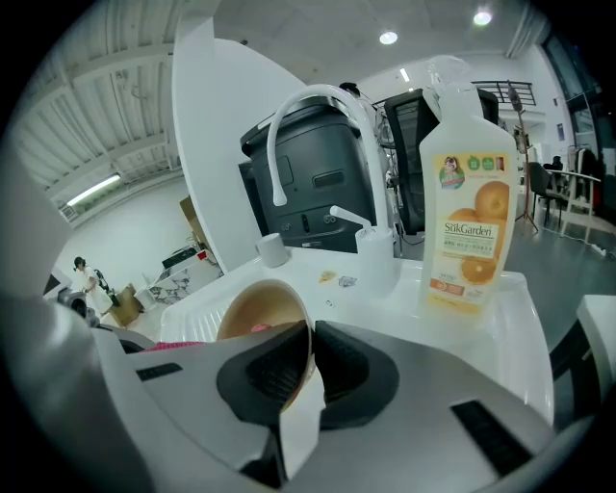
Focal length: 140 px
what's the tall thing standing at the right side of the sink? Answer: a bottle with oranges on its label
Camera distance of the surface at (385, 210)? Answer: approx. 184 mm
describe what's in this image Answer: A fisheye view of a gripper holding a bowl at a white sink with a white faucet and a bottle with oranges on its label, in a large room with a person in the background.
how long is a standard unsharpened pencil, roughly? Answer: about 19 cm
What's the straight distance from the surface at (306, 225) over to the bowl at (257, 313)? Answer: approx. 566 mm
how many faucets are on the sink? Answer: one
